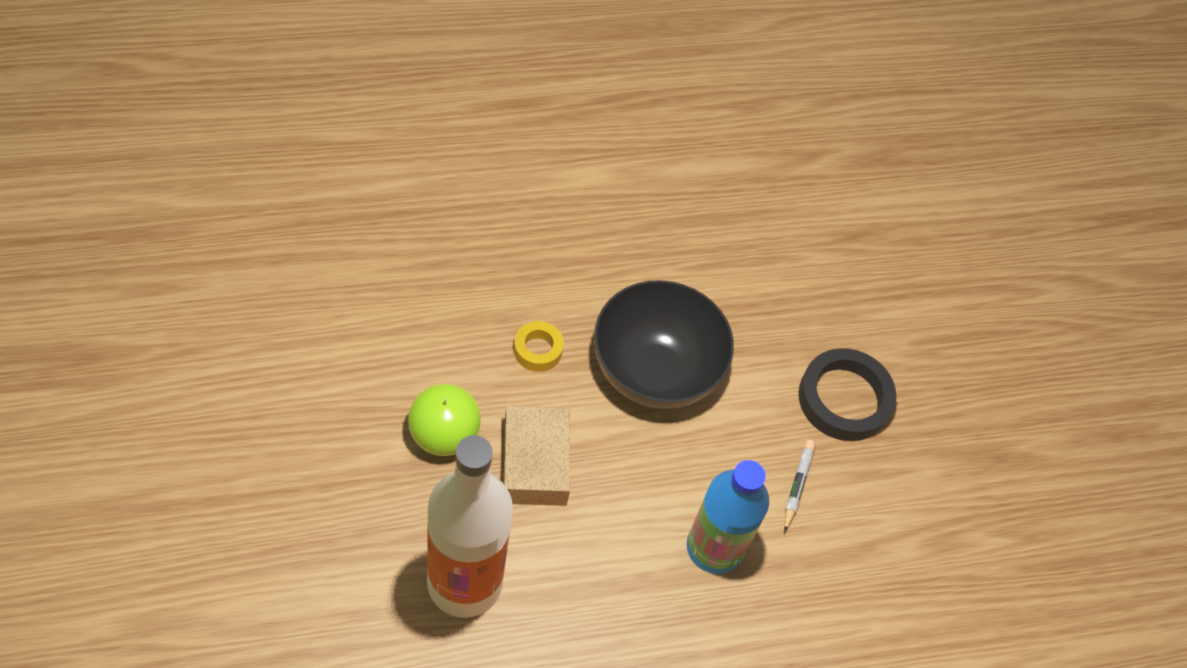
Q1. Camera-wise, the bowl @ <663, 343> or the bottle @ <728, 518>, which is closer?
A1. bottle

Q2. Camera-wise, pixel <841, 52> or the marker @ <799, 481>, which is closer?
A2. marker @ <799, 481>

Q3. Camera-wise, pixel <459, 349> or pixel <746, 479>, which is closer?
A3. pixel <746, 479>

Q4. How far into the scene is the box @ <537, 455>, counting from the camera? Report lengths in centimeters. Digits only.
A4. 141

